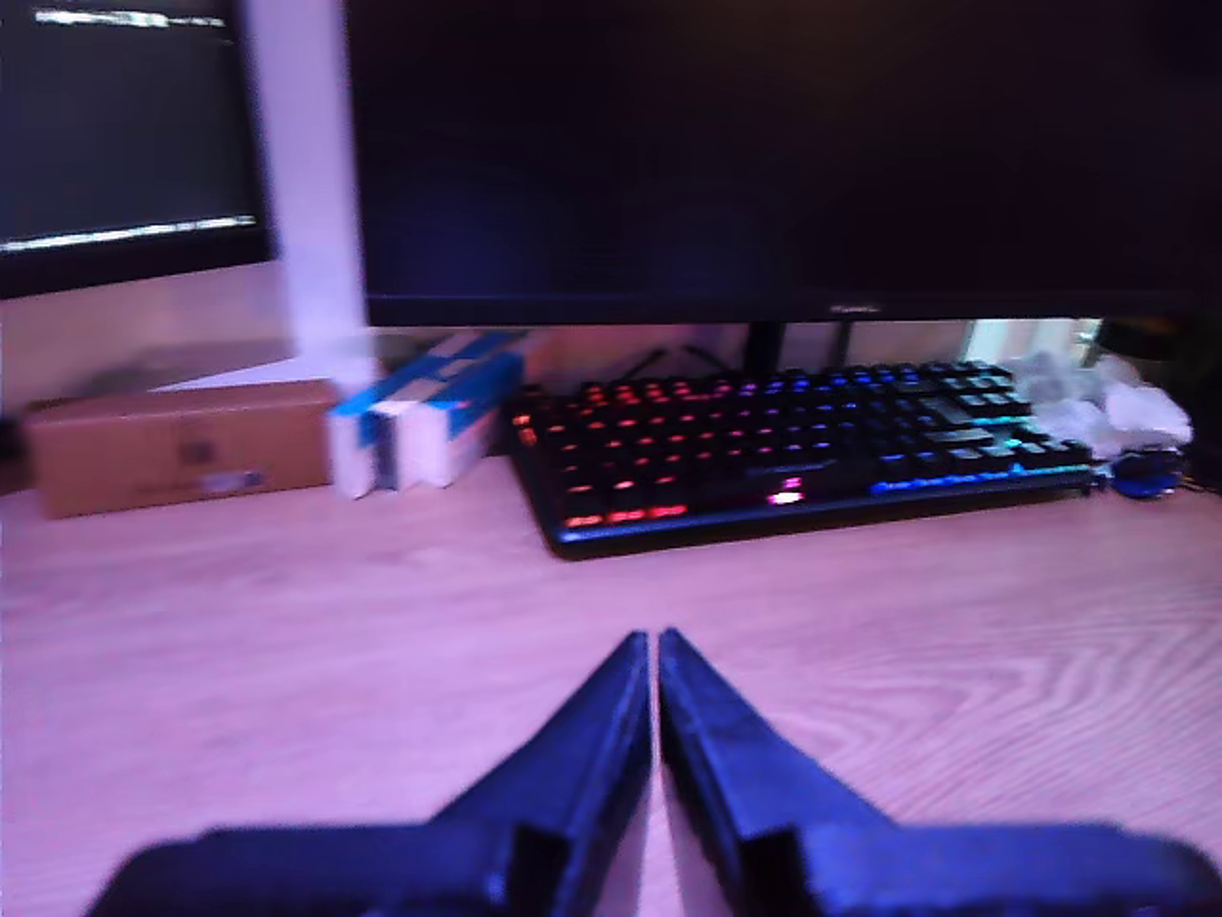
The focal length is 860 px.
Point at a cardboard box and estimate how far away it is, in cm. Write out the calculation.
Pixel: (197, 444)
Endpoints: (179, 391), (192, 500)
Span in the image = √((192 - 179)² + (500 - 391)²) = 110 px
True span ≈ 5.8 cm
Distance from the camera = focal length · true span / span in the image = 860 · 5.8 / 110 = 45.3 cm
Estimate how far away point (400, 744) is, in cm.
34.1
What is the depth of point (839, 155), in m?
0.46
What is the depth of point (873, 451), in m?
0.51
